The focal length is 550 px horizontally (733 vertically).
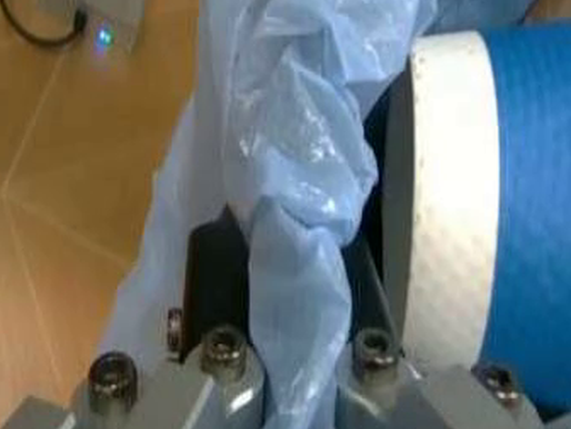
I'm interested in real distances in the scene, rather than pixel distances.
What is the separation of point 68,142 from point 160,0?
0.739 ft

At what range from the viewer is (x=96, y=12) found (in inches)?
27.30

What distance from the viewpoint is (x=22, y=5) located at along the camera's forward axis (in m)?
0.68

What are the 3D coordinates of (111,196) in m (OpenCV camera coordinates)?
(-0.215, -0.016, 0.669)

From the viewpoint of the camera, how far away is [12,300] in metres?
0.58

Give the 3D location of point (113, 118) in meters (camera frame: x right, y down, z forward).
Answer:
(-0.223, -0.093, 0.700)

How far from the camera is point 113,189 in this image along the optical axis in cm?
67.3

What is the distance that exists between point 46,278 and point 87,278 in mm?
46

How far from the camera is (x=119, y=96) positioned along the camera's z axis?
715mm

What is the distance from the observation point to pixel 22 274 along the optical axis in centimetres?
59.4

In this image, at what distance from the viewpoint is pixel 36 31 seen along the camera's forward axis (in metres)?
0.68

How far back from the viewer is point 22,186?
0.62 metres

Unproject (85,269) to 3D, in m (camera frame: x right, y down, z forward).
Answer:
(-0.233, 0.049, 0.629)

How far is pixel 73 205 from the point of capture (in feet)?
2.11
